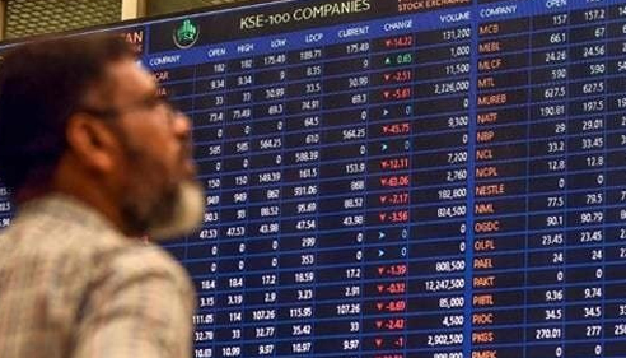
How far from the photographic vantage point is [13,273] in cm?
201

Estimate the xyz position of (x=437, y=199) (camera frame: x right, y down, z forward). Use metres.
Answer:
(0.53, 0.09, 8.18)

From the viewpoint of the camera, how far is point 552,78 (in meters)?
8.09

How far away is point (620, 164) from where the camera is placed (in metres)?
7.81

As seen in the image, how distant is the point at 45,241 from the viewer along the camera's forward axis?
202 cm

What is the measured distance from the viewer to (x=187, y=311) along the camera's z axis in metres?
1.98

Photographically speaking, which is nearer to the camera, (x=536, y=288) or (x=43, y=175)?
(x=43, y=175)

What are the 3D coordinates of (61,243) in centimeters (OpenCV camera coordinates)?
(-26, 7, 200)

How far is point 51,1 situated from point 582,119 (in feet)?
13.8

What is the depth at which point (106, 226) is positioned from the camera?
6.81 feet

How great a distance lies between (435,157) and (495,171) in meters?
0.30

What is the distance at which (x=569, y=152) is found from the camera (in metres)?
7.95

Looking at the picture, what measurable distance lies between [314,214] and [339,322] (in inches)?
20.6

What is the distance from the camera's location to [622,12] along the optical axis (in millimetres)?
8007

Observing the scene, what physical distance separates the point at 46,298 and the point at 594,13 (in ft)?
20.8

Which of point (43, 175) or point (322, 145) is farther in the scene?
point (322, 145)

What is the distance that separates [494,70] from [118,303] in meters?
6.43

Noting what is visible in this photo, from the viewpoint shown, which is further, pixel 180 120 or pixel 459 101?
pixel 459 101

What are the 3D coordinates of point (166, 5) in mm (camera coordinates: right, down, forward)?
(-812, -956, 10566)

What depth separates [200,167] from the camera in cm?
886

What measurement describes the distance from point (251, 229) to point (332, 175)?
0.46 m
